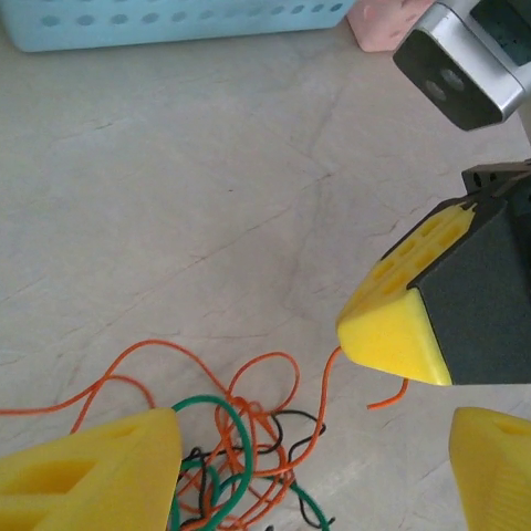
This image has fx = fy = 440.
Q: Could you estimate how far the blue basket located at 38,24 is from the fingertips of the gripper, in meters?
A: about 0.203 m
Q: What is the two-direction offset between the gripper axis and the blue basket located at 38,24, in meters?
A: 0.117 m left; 0.085 m up
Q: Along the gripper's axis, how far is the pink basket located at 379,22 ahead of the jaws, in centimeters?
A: about 25.0 cm
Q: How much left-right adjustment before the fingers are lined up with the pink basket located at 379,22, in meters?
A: 0.044 m right
